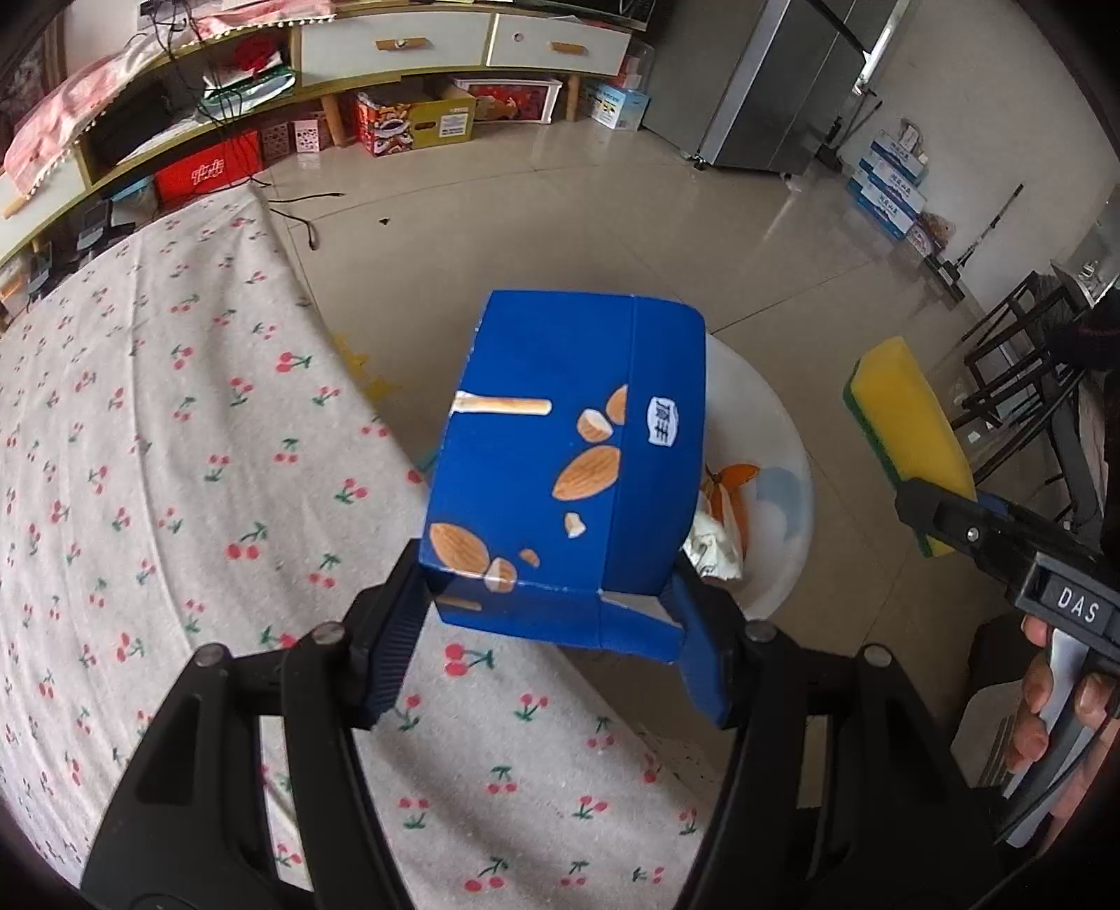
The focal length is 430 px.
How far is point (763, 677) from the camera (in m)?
0.060
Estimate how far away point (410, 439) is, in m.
0.511
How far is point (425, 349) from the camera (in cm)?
57.9
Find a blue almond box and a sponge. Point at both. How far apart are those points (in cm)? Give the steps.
Blue almond box: pixel (565, 484), depth ≈ 10.2 cm
Sponge: pixel (888, 396), depth ≈ 11.8 cm
Difference across the image ≈ 12.3 cm
Depth difference = 11.8 − 10.2 = 1.6 cm
Total distance = √(difference across the image² + depth difference²) = √(12.3² + 1.6²) = 12.4 cm
